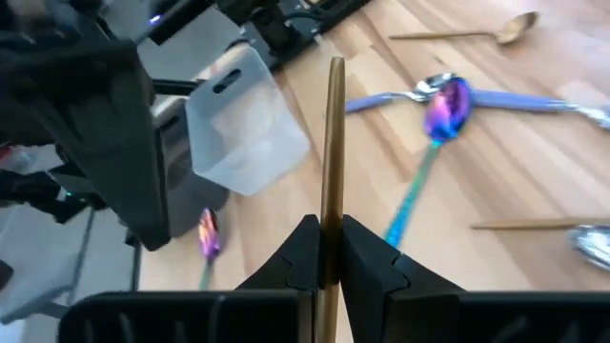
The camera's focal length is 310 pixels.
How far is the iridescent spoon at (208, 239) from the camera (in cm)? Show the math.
True span ≈ 8.6 cm
Edges: (208, 209), (210, 275)
Span in the image = √((210 - 208)² + (275 - 209)²) = 66 px
Depth = focal length · true span / span in the image = 310 · 8.6 / 66 = 40.4 cm
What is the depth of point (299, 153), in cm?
41.3
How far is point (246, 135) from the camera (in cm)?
50.2
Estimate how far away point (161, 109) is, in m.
0.557
